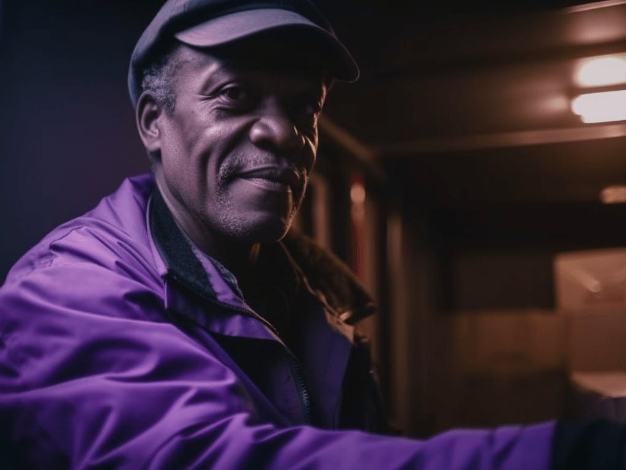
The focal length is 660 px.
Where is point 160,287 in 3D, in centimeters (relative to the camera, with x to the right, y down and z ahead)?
(-25, 9, 107)

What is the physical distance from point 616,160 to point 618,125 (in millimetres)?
502

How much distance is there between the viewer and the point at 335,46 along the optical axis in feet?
3.97

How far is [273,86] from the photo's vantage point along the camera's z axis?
1174 millimetres

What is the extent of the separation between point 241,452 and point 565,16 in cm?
134

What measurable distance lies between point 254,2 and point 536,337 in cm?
281

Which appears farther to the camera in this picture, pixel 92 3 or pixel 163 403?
pixel 92 3

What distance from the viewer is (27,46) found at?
1273 mm

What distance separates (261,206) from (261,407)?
35 centimetres

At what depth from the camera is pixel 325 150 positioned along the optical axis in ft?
9.54

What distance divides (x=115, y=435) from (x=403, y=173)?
9.83 ft

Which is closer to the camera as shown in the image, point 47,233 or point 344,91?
point 47,233

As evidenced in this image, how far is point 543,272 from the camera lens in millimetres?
4366

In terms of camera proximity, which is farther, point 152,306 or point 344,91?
point 344,91

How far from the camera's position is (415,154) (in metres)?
3.27

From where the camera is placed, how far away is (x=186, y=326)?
1.07 m

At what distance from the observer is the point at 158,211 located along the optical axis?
1251mm

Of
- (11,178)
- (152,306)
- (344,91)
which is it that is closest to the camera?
(152,306)

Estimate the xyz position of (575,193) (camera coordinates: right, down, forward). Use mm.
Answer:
(1497, -234, 3753)

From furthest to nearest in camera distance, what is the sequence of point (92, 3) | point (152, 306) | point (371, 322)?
1. point (371, 322)
2. point (92, 3)
3. point (152, 306)

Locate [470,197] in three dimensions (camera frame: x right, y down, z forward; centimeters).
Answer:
(95, -23, 396)

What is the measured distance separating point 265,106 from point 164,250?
311mm

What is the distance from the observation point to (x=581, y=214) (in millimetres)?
4131
